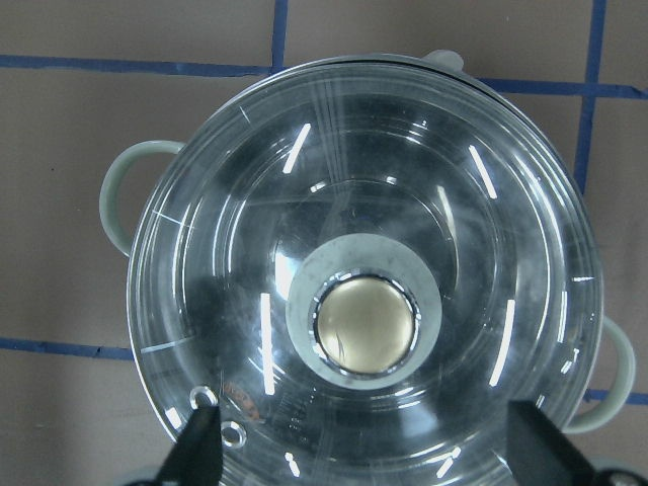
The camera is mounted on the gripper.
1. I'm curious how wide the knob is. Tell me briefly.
The knob: about 0.068 m.
